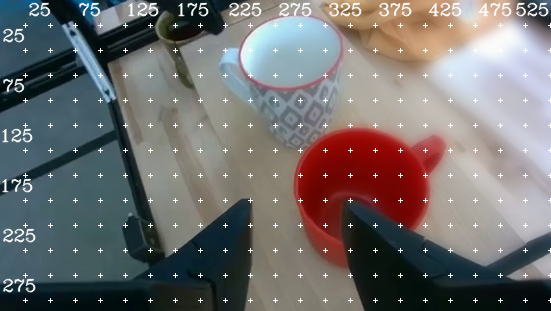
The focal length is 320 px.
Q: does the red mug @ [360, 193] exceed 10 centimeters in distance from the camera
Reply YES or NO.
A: YES
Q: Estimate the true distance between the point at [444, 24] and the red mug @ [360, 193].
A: 45.7 centimeters
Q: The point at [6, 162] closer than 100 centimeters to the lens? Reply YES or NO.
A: NO
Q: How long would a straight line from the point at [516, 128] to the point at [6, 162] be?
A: 215.2 centimeters
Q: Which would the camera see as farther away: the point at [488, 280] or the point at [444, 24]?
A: the point at [444, 24]
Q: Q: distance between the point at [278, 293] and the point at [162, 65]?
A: 52.3 centimeters
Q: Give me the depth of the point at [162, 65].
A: 64.0 centimeters
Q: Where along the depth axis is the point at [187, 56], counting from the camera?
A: 42.2 centimeters
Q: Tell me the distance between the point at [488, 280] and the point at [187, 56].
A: 42.4 centimeters
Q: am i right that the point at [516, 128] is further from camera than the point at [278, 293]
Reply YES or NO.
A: YES
